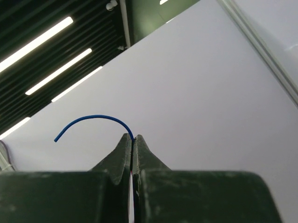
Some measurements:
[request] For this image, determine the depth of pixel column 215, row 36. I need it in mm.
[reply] 785 mm
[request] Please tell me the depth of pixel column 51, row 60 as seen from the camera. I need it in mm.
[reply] 2724 mm
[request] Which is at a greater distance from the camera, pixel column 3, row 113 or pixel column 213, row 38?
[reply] Pixel column 3, row 113
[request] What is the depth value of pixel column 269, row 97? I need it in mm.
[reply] 774 mm
